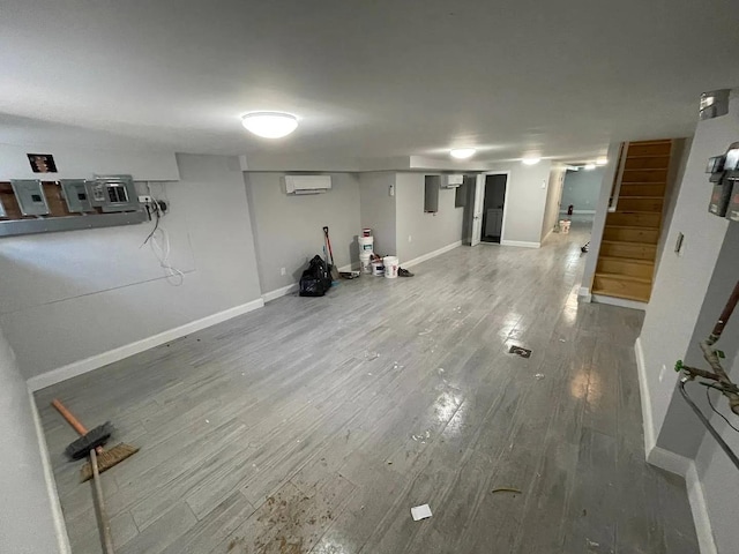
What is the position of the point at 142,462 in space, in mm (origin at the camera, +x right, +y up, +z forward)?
(-1431, -1169, 1827)

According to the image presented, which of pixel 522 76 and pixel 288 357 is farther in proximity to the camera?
pixel 288 357

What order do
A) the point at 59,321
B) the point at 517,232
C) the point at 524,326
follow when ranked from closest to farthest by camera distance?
the point at 59,321 < the point at 524,326 < the point at 517,232

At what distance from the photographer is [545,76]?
117 cm

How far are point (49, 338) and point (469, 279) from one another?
517cm

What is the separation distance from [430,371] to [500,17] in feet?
7.90

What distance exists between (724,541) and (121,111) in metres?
3.40

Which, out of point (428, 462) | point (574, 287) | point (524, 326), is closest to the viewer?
point (428, 462)

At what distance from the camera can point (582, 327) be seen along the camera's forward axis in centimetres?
330

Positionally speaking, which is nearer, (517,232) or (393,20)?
(393,20)

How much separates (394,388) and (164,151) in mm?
3188

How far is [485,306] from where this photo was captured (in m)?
3.92

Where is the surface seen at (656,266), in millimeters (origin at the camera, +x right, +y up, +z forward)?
(3627, 139, 3662)

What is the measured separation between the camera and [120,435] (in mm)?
2031

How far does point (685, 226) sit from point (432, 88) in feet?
6.50

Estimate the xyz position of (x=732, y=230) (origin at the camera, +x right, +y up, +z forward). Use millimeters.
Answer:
(1640, 211, 1309)

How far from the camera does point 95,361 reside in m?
2.77

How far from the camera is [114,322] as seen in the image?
2.86 metres

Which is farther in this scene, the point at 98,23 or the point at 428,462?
the point at 428,462

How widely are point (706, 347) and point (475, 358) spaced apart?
1839 millimetres

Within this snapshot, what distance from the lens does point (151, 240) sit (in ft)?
9.96

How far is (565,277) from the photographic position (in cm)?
492

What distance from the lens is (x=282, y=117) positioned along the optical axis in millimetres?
1650
